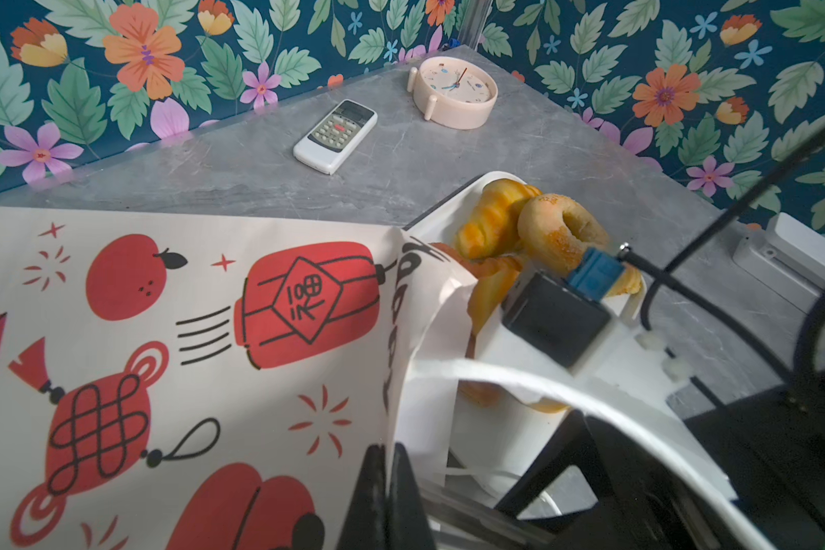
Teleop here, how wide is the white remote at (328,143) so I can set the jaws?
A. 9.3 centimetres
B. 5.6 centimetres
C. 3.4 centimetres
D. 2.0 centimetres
B
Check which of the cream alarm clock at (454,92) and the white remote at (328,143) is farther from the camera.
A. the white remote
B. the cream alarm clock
B
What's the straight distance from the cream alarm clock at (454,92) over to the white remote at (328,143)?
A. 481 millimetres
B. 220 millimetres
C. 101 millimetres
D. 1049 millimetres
B
